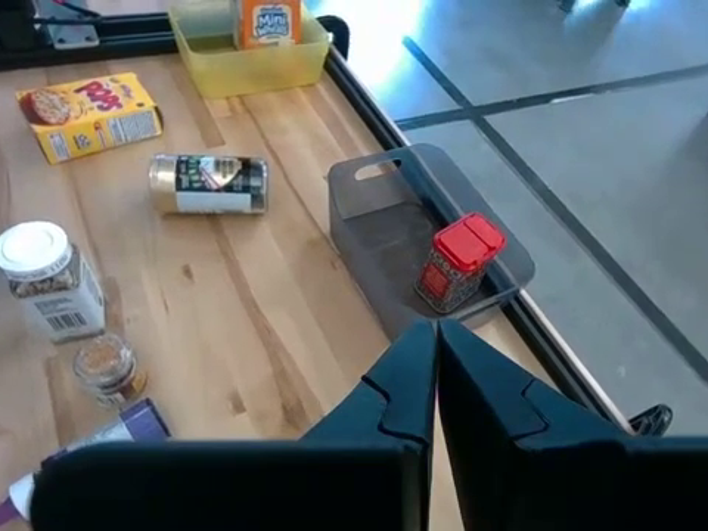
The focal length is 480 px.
measured depth of the spot at 693,357: 59.5 in
3D dist the spot at 598,39 to the spot at 365,132: 112.6 in
the spot at 365,132 vs the spot at 598,39 nearer: the spot at 365,132
depth reading for the spot at 304,360: 17.4 in
the spot at 84,210 observed depth: 20.2 in
